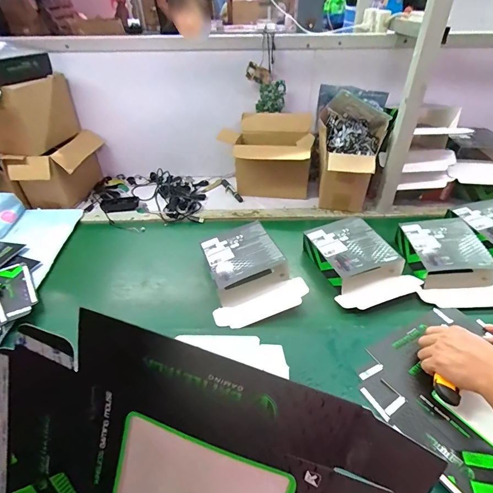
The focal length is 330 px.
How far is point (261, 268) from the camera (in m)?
0.682
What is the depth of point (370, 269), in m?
0.722
